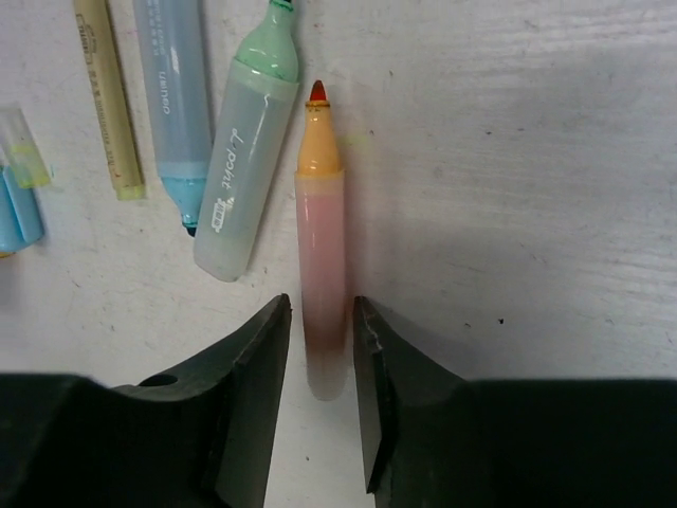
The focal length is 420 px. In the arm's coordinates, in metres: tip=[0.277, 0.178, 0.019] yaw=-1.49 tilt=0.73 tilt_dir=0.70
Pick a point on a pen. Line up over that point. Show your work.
Pen: pixel (92, 18)
Spot straight below the gripper: (321, 306)
Offset right in the picture ≈ -0.095 m
Offset up in the picture ≈ 0.101 m
Picture right, in the arm's axes = (cos(yaw), sin(yaw)) = (cos(-1.49), sin(-1.49)) = (0.081, -0.997)
Picture up, in the arm's axes = (-sin(yaw), cos(yaw)) = (0.997, 0.081)
Move = offset right × picture right + offset up × picture up = -0.095 × (0.081, -0.997) + 0.101 × (0.997, 0.081) = (0.093, 0.103) m
Goal = tip + move = (0.277, 0.178) + (0.093, 0.103) = (0.370, 0.281) m
Distance to move = √(0.093² + 0.103²) = 0.139 m
Lined up before the move (within 0.02 m)? 0.139 ≥ 0.02, so no
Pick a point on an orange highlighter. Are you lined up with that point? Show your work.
Orange highlighter: pixel (321, 174)
Spot straight below the gripper: (321, 306)
Offset right in the picture ≈ 0.007 m
Offset up in the picture ≈ 0.049 m
Picture right, in the arm's axes = (cos(yaw), sin(yaw)) = (cos(-1.49), sin(-1.49)) = (0.081, -0.997)
Picture up, in the arm's axes = (-sin(yaw), cos(yaw)) = (0.997, 0.081)
Move = offset right × picture right + offset up × picture up = 0.007 × (0.081, -0.997) + 0.049 × (0.997, 0.081) = (0.049, -0.003) m
Goal = tip + move = (0.277, 0.178) + (0.049, -0.003) = (0.326, 0.175) m
Distance to move = √(0.049² + (-0.003)²) = 0.049 m
Lined up (within 0.02 m)? 0.049 ≥ 0.02, so no
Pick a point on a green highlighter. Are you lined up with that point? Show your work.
Green highlighter: pixel (261, 85)
Spot straight below the gripper: (321, 306)
Offset right in the picture ≈ -0.015 m
Offset up in the picture ≈ 0.073 m
Picture right, in the arm's axes = (cos(yaw), sin(yaw)) = (cos(-1.49), sin(-1.49)) = (0.081, -0.997)
Picture up, in the arm's axes = (-sin(yaw), cos(yaw)) = (0.997, 0.081)
Move = offset right × picture right + offset up × picture up = -0.015 × (0.081, -0.997) + 0.073 × (0.997, 0.081) = (0.072, 0.021) m
Goal = tip + move = (0.277, 0.178) + (0.072, 0.021) = (0.349, 0.199) m
Distance to move = √(0.072² + 0.021²) = 0.075 m
Lined up (within 0.02 m)? 0.075 ≥ 0.02, so no
